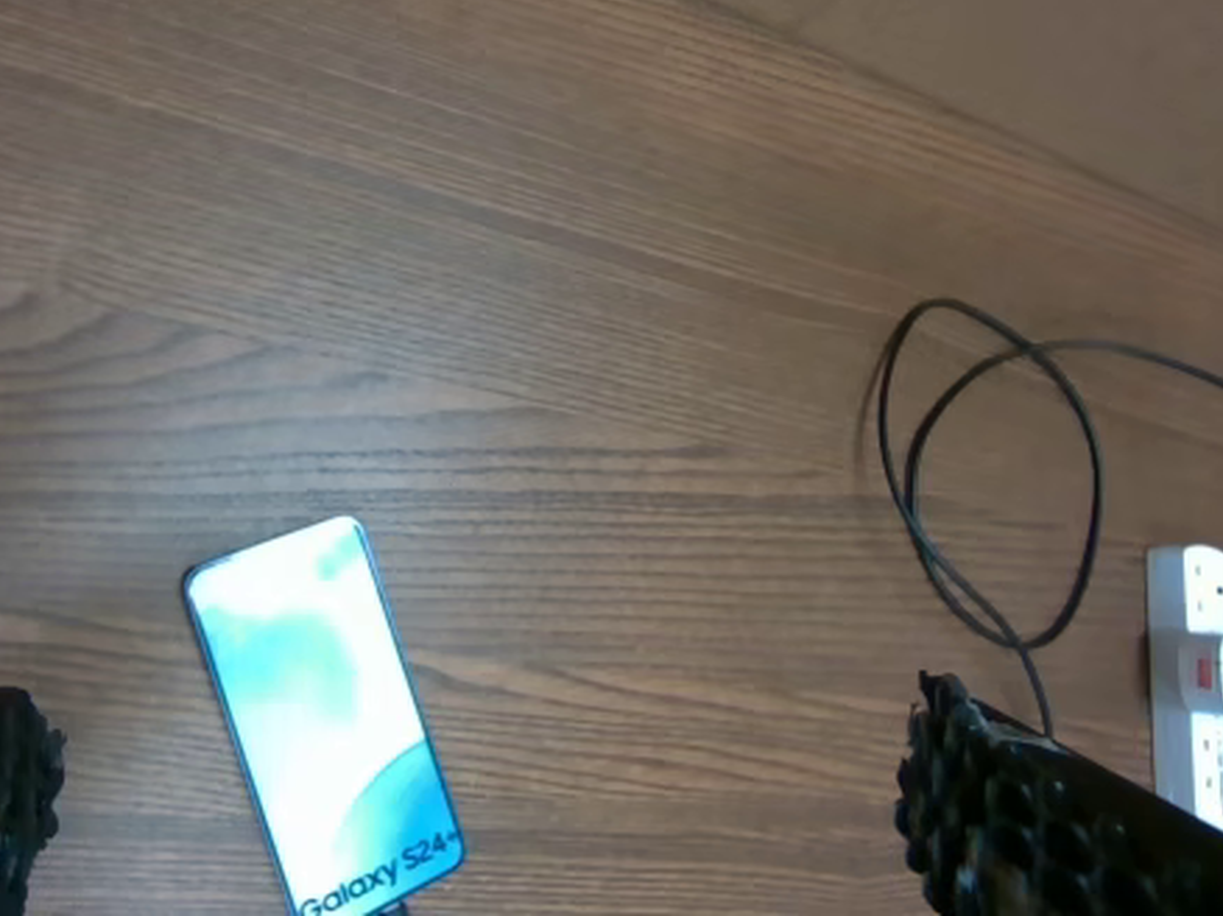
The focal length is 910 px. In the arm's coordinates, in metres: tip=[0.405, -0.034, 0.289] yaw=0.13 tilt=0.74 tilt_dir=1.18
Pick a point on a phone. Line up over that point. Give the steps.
Phone: at (291, 610)
Spot straight below the gripper: (176, 608)
Error right in the picture ≈ 0.044 m
Error up in the picture ≈ -0.001 m
Picture right, in the arm's axes = (cos(yaw), sin(yaw)) = (cos(0.13), sin(0.13)) = (0.992, 0.130)
Picture up, in the arm's axes = (-sin(yaw), cos(yaw)) = (-0.130, 0.992)
Move = error right × picture right + error up × picture up = 0.044 × (0.992, 0.130) + (-0.001) × (-0.130, 0.992) = (0.044, 0.005) m
Goal = tip + move = (0.405, -0.034) + (0.044, 0.005) = (0.449, -0.029) m
Distance to move = √(0.044² + 0.005²) = 0.044 m
Lined up before moving (within 0.02 m)? 0.044 ≥ 0.02, so no
